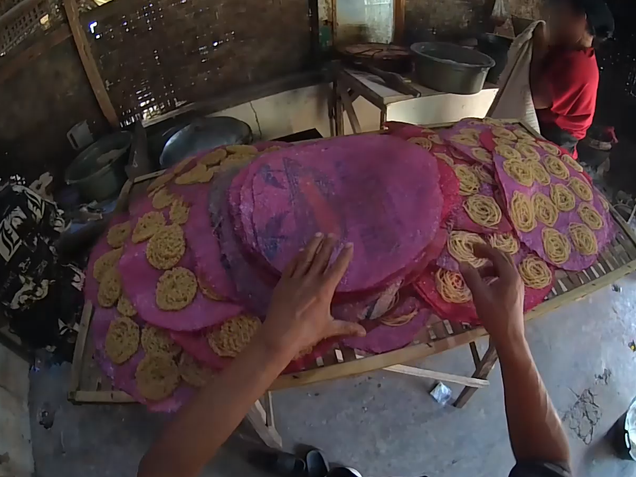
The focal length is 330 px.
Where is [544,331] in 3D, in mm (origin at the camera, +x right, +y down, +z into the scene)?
(1127, 465, 1284)

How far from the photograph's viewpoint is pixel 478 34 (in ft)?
5.546

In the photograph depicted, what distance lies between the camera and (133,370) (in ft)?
1.371

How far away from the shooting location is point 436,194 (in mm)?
518

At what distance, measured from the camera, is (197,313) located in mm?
462

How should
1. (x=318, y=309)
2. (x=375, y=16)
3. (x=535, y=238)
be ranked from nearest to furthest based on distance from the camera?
(x=318, y=309) < (x=535, y=238) < (x=375, y=16)

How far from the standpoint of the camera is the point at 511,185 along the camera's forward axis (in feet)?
1.788

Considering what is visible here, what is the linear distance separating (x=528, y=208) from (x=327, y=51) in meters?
1.446

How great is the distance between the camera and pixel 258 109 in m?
1.647

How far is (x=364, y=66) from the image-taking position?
4.345 feet

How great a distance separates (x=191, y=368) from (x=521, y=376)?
45.5 centimetres

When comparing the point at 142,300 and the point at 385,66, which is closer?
the point at 142,300

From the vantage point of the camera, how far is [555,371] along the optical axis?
3.727 feet

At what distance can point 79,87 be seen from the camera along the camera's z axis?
3.614 ft

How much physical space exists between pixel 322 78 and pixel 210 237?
1.421 metres

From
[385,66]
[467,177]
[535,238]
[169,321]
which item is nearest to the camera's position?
[169,321]

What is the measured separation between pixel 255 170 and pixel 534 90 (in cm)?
100.1

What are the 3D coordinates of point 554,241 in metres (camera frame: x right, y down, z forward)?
(0.454, 0.004, 0.502)

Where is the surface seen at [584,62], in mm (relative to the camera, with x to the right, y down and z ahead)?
(879, -600, 681)

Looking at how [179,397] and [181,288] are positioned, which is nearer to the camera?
[179,397]

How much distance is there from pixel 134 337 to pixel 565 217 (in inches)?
33.30

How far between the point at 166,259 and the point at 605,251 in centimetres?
84.9

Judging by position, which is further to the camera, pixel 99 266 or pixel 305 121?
pixel 305 121
